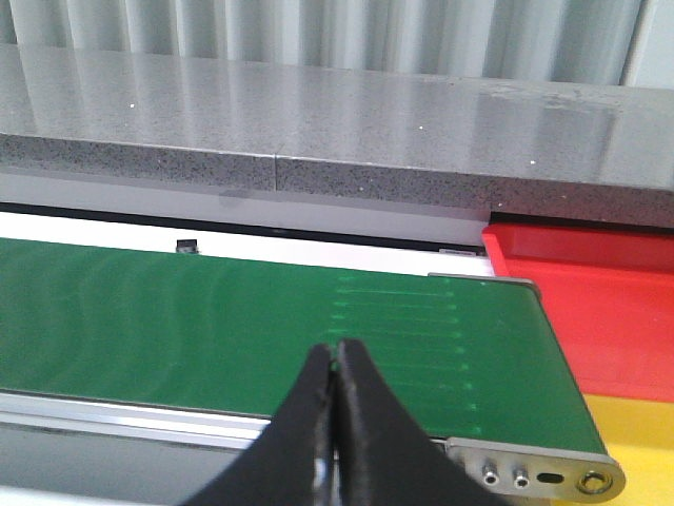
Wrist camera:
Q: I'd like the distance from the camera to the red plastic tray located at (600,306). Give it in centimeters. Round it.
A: 47 cm
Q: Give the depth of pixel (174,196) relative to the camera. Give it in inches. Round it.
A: 23 in
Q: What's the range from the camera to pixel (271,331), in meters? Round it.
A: 0.31 m
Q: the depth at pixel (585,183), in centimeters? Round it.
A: 49 cm
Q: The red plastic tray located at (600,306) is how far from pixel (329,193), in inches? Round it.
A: 11 in
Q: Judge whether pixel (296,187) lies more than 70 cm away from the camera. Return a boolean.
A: false
